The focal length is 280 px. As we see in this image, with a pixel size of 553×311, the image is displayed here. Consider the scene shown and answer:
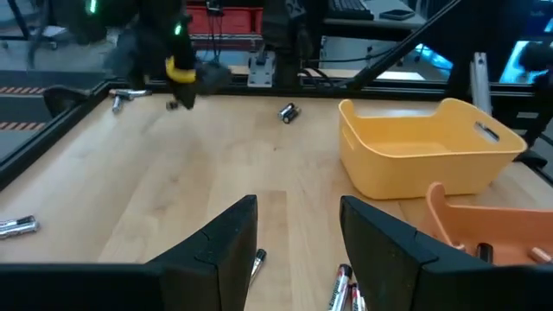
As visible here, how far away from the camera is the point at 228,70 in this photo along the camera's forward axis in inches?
14.86

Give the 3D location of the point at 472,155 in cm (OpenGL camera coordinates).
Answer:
(21.5, 0.3, -30.9)

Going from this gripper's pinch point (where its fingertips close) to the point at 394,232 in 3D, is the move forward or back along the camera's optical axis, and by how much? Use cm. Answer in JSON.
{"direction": "back", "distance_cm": 3.7}

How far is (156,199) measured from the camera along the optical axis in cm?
34.0

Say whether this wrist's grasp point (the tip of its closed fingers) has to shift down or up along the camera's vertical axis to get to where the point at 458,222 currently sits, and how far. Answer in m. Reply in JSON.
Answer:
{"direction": "down", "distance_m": 0.046}

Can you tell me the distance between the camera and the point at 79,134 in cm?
44.9

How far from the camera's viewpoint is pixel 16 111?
86.38 inches

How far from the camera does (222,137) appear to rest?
1.495ft

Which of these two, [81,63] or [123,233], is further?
[81,63]

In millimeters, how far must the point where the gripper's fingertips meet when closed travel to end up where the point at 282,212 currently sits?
227

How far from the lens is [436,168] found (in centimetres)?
31.9

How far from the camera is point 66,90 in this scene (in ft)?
1.62

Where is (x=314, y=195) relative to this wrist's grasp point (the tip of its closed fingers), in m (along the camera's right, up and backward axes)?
(0.035, -0.028, -0.248)

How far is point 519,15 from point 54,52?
435.5cm

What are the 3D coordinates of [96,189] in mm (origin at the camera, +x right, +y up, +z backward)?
(-229, -39, -349)

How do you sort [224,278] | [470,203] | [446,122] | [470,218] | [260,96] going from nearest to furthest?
[224,278] → [470,218] → [470,203] → [446,122] → [260,96]

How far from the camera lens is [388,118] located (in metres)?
0.43

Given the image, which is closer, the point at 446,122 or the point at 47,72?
the point at 446,122

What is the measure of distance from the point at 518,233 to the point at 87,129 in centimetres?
60.4

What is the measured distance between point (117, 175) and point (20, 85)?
3.19 m

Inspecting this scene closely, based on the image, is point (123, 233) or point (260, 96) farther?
point (260, 96)

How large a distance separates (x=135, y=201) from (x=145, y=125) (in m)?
0.19

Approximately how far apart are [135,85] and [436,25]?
522 mm

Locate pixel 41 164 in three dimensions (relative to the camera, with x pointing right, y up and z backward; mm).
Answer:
(-329, -8, -383)

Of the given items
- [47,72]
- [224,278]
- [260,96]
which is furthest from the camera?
[47,72]

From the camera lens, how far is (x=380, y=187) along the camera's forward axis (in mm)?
333

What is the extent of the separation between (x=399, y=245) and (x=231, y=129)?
1.421ft
